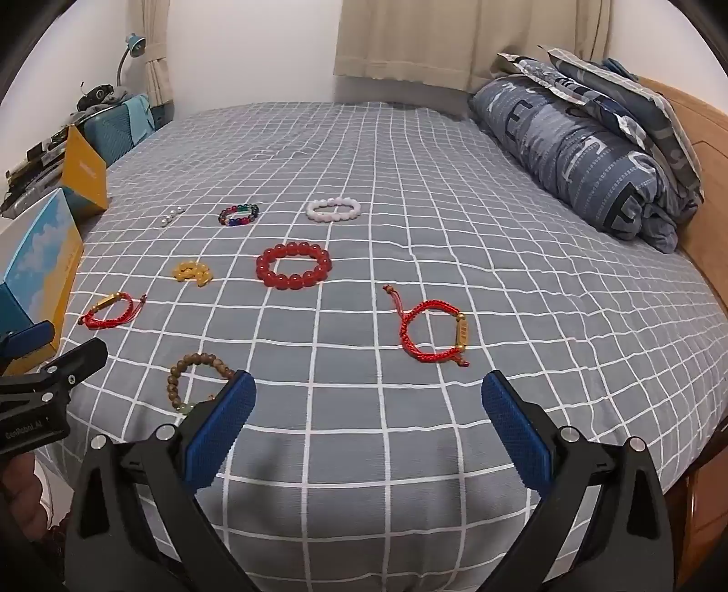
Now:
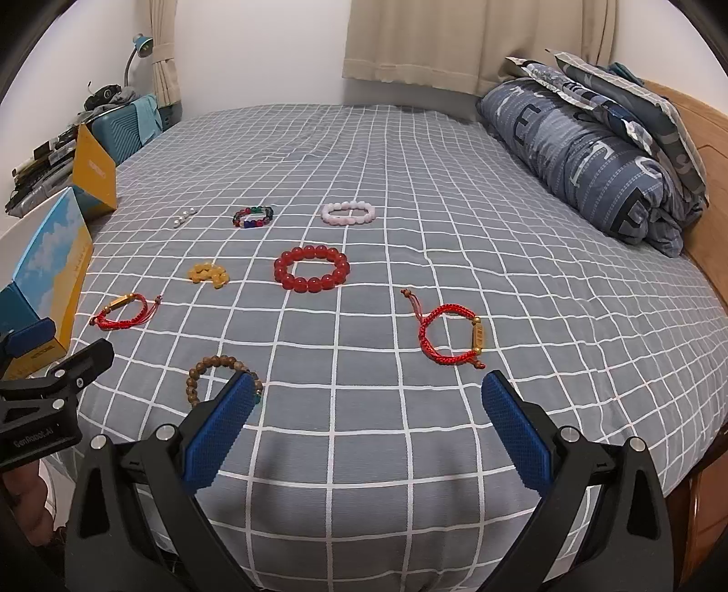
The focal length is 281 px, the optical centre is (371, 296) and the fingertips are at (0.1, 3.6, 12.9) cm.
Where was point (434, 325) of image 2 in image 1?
[416, 322]
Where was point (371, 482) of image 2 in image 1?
[347, 482]
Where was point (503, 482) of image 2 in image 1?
[485, 483]
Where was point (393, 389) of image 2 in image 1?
[372, 387]
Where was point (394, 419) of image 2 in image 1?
[372, 418]
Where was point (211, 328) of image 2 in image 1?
[193, 325]
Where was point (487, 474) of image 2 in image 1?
[470, 476]
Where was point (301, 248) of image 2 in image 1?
[284, 245]
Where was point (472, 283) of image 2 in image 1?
[457, 278]
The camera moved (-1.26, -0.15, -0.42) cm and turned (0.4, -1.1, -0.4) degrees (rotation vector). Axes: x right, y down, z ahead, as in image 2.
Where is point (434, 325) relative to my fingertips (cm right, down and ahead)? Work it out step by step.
Same point in image 1: (416, 322)
Lens distortion: small
Without the rotation = (416, 322) rotated by (-0.4, 1.1, 0.4) degrees = (421, 324)
Disparity in x = 421 - 434 = -13 px
Pixels from centre = 421 - 371 = 50 px
Depth = (focal length × move right - pixels from centre × move ahead) / disparity = (281 × (-1.26) - 50 × (-0.42)) / (-13) = (-354.06 - (-21)) / (-13) = -333.06 / (-13) = 25.6 cm
Right of the camera = (x - centre x) × depth / focal length = (434 - 371) × 25.6 / 281 = 5.7 cm
Down from the camera = (y - centre y) × depth / focal length = (325 - 296) × 25.6 / 281 = 2.6 cm
Offset = (right, down, depth) - fingertips = (5.7, 2.6, 25.6) - (0.1, 3.6, 12.9) = (5.6, -1.0, 12.7) cm
Between the fingers? no
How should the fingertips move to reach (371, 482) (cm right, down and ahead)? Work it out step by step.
Same point in image 1: (347, 482)
Lens distortion: too large to triangulate
Depth ≈ 14.6 cm
Right of the camera ≈ 0.0 cm
Down from the camera ≈ 11.4 cm
Offset = (right, down, depth) - fingertips = (0.0, 11.4, 14.6) - (0.1, 3.6, 12.9) = (-0.1, 7.8, 1.7) cm
Between the fingers? no
